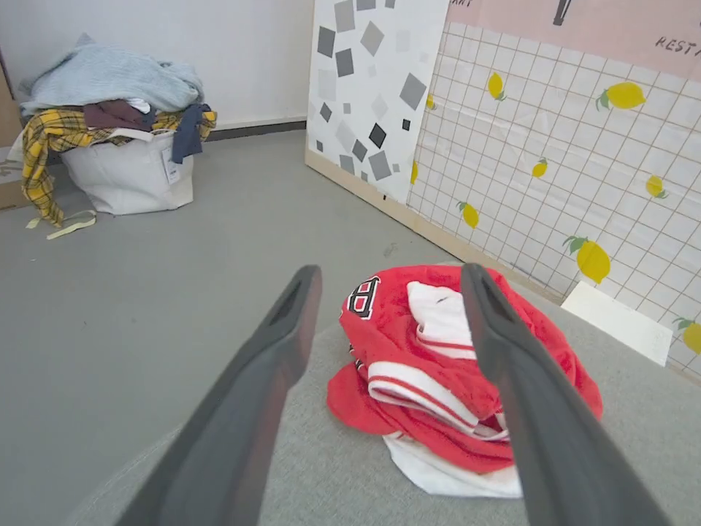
Prompt: How far away from the viewer does the grey floor at [94, 293] sit? Give it in millimetres. Leave out the unit.
Response: 888

Prompt: The clothes-heaped white bin at [131, 175] vs the surface at [264, 199]: is the first one nearer the camera? Answer yes or no.
Response: Yes.

Prompt: Which is nearer to the camera, would you say: the surface at [350, 505] or the surface at [54, 321]?
Response: surface at [350, 505]

Prompt: Is the surface at [461, 181] more in the foreground than the surface at [272, 399]? Answer yes or no.
Response: No.

Prompt: depth check: the surface at [572, 109] beyond the surface at [681, 144]? Answer yes or no.
Response: Yes.

Prompt: I'd like to know the distance between the clothes-heaped white bin at [131, 175] and the grey floor at [94, 293]. Give it in millimetres. Leave out the unit.
Response: 368

Prompt: How long would a straight line from the surface at [54, 321] to the surface at [572, 109] be? Give it in millimetres. Leave out the unit.
Response: 1234

